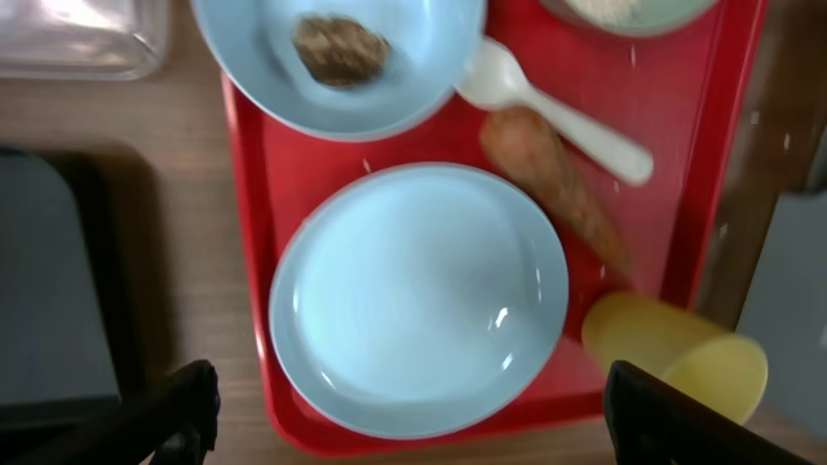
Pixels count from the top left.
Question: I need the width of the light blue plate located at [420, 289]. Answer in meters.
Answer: 0.182 m

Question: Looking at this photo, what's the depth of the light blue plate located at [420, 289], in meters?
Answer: 0.270 m

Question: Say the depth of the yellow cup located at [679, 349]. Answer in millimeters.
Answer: 221 mm

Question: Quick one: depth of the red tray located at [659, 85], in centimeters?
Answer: 25.7 cm

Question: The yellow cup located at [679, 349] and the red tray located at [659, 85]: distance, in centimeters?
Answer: 15.7 cm

